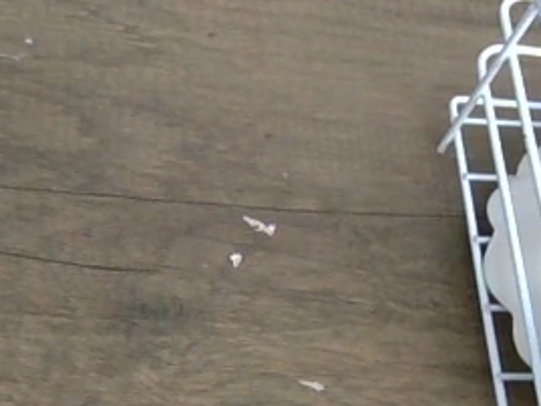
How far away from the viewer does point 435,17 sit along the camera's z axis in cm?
42.6

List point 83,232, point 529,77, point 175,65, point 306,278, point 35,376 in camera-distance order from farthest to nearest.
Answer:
point 529,77 → point 175,65 → point 306,278 → point 83,232 → point 35,376

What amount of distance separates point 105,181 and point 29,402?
0.10m

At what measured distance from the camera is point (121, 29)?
366 millimetres

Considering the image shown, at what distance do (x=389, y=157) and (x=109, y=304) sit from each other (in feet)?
0.50

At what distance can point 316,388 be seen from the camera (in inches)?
12.78

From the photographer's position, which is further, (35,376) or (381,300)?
(381,300)

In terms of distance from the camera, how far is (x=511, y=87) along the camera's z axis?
419 mm

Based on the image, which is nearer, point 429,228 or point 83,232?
point 83,232

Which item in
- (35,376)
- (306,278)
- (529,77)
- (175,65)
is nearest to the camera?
(35,376)

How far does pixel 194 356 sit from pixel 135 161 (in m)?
0.09

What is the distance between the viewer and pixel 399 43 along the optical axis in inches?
16.21

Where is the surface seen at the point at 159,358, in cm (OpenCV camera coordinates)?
(-4.4, 6.2, 30.9)

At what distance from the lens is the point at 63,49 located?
352mm

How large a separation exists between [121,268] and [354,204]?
11.2 centimetres

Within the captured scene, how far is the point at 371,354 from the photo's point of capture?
0.34m

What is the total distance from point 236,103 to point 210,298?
0.10 metres

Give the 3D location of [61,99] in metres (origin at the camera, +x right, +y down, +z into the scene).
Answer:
(-0.093, -0.046, 0.342)

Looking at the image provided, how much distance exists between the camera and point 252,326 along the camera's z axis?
327 mm

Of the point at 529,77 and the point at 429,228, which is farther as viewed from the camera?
the point at 529,77

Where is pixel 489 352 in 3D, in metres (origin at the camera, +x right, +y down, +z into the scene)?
(0.092, 0.063, 0.346)

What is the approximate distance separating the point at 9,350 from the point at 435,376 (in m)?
0.18

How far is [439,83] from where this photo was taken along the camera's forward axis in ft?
1.34
